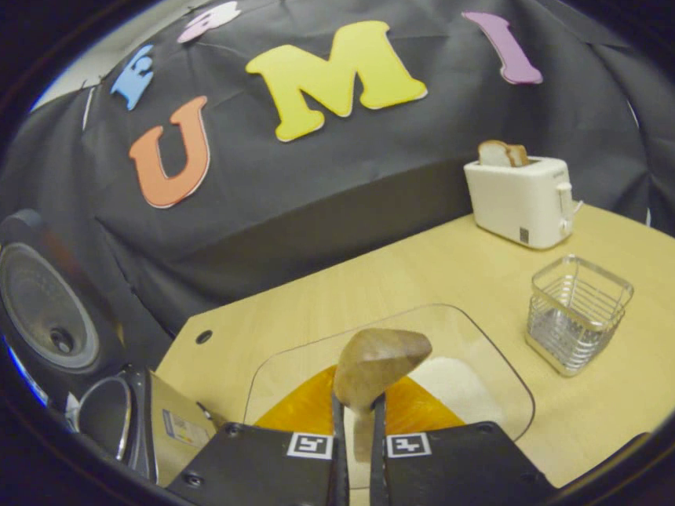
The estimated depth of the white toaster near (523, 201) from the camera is 336 mm.
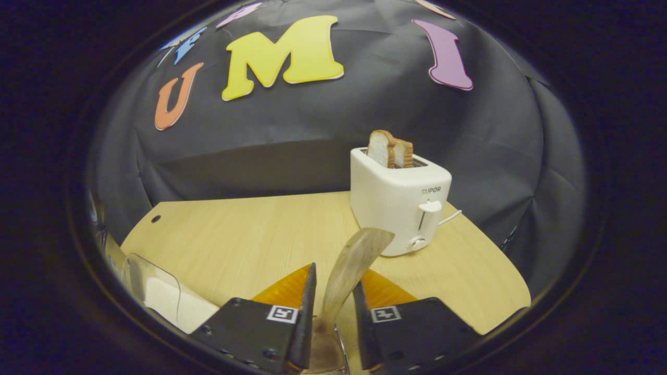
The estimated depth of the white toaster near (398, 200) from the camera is 208 mm.
